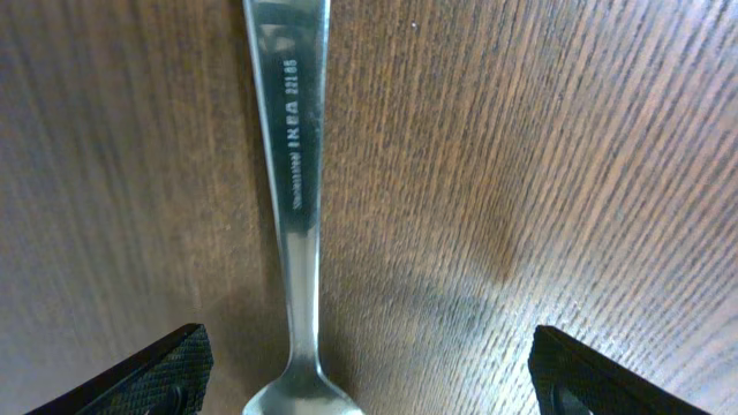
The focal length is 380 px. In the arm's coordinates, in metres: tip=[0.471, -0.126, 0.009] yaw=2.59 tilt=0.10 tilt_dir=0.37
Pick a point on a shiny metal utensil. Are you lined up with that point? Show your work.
Shiny metal utensil: at (288, 22)
Going straight down, the gripper lands at: (368, 300)
Error right in the picture ~ -0.016 m
Error up in the picture ~ 0.072 m
Picture right, in the arm's axes = (cos(yaw), sin(yaw)) = (cos(2.59), sin(2.59)) = (-0.852, 0.524)
Picture up, in the arm's axes = (-sin(yaw), cos(yaw)) = (-0.524, -0.852)
Move = error right * picture right + error up * picture up = -0.016 * (-0.852, 0.524) + 0.072 * (-0.524, -0.852) = (-0.024, -0.070) m
Target = tip + move = (0.471, -0.126) + (-0.024, -0.070) = (0.447, -0.196) m
Distance to move = sqrt((-0.024)**2 + (-0.070)**2) = 0.074 m
Lined up (within 0.02 m)? 0.074 >= 0.02, so no
